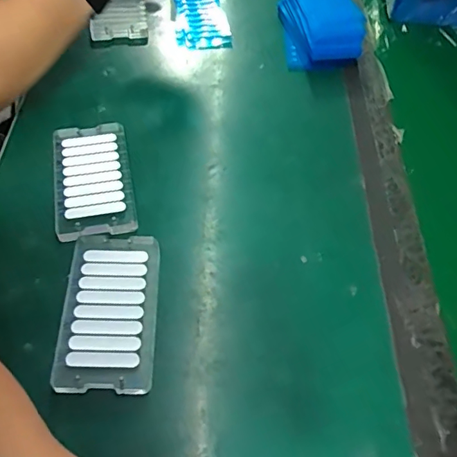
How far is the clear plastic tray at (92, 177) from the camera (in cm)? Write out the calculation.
Opposite edges: (95, 126), (95, 235)
Physical span: about 9.8 cm
Apparent span = 235 - 126 = 109 px
Focal length: about 480 px
Distance from the camera = focal length * physical span / apparent span = 480 * 9.8 / 109 = 43.2 cm
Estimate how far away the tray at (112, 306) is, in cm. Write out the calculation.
Opposite edges: (110, 237), (100, 389)
Physical span: about 11.6 cm
Apparent span = sqrt((110 - 100)^2 + (389 - 237)^2) = 152 px
Distance from the camera = focal length * physical span / apparent span = 480 * 11.6 / 152 = 36.6 cm
